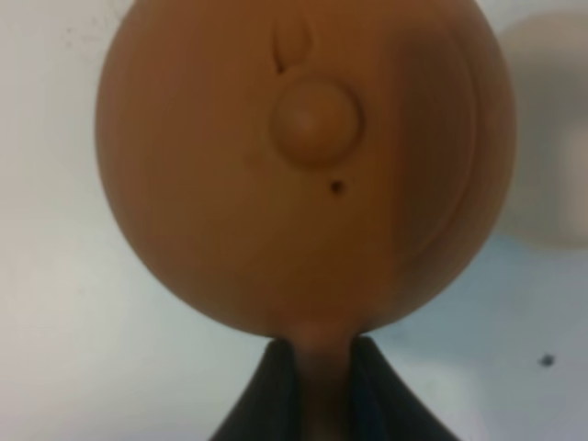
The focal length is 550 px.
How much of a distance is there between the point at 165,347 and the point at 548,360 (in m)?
0.175

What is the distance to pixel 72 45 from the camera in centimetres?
23.7

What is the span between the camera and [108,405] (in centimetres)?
24.3

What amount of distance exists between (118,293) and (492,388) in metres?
0.175

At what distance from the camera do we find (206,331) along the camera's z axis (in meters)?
0.246

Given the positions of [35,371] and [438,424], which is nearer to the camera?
[438,424]

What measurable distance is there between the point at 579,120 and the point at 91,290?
0.220m

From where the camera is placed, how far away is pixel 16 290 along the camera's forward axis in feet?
0.781

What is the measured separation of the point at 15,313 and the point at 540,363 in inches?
9.27

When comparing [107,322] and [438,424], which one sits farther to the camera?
[107,322]

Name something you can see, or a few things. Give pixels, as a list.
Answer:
- lid knob (314, 120)

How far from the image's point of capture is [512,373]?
0.258m

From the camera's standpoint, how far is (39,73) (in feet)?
0.774

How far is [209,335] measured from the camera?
24.6cm

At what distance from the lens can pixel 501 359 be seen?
0.845ft

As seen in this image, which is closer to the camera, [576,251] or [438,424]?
[438,424]

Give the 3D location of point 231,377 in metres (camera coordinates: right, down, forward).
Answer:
(-0.027, 0.068, 0.248)

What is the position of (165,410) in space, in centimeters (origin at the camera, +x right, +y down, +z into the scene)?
(-5.6, 8.2, 24.6)
